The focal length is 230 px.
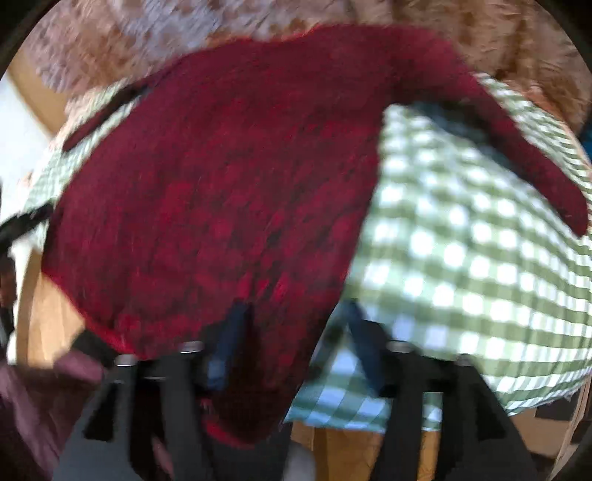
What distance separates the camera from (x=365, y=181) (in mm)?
171

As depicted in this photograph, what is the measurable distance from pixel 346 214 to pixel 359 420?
0.498ft

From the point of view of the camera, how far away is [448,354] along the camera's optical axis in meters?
0.12

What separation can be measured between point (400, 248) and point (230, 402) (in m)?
0.15

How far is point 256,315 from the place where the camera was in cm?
13.9

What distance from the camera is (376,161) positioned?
0.591 feet

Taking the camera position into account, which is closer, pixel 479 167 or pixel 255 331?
pixel 255 331

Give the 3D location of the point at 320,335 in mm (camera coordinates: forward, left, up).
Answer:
(138, -15, -55)

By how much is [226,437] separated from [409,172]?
246 millimetres

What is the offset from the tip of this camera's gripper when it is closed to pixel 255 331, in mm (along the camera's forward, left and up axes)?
(6, 27, -15)

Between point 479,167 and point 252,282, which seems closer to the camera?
point 252,282

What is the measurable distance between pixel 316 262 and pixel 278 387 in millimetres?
84

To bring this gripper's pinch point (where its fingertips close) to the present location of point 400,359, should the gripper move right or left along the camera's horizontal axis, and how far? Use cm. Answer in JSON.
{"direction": "right", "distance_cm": 3.5}

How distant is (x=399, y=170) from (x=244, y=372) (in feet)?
0.64

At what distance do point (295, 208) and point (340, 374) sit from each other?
119mm

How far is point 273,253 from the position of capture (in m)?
0.15

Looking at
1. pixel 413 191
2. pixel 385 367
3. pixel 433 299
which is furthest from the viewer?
pixel 413 191

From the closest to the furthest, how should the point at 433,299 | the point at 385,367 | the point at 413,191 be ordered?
1. the point at 385,367
2. the point at 433,299
3. the point at 413,191

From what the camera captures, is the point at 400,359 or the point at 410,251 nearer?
the point at 400,359

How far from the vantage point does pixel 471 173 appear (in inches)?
6.74

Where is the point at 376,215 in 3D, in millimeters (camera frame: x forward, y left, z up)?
(157, -57, 24)

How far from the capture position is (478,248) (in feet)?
0.46

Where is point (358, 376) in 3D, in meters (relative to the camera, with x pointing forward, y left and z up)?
(0.128, -0.040, -0.083)

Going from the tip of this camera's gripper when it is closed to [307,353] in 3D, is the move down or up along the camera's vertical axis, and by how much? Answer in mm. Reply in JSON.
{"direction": "down", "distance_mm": 29}

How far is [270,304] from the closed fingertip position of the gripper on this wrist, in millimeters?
21

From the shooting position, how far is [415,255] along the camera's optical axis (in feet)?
0.47

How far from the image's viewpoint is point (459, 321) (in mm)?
128
